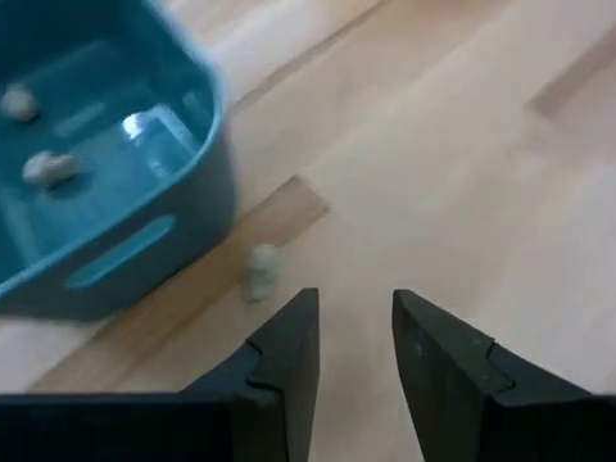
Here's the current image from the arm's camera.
Question: Estimate the distance from the fingertips to the pale trinket. Reply in plain English.
Answer: The gap from the gripper tips to the pale trinket is around 0.06 meters.

